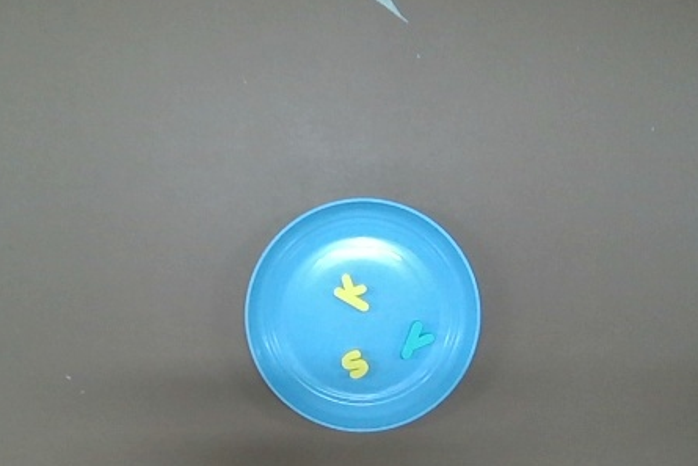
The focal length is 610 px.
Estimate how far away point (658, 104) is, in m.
0.52
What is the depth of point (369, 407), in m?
0.53
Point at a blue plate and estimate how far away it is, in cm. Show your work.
Location: (363, 300)
Edges: (245, 315), (479, 315)
Size in pixels = 479 − 245 = 234 px
Physical size ≈ 19.7 cm
Depth = focal length × physical size / size in pixels = 610 × 19.7 / 234 = 51.4 cm
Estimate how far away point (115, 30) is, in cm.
52.0
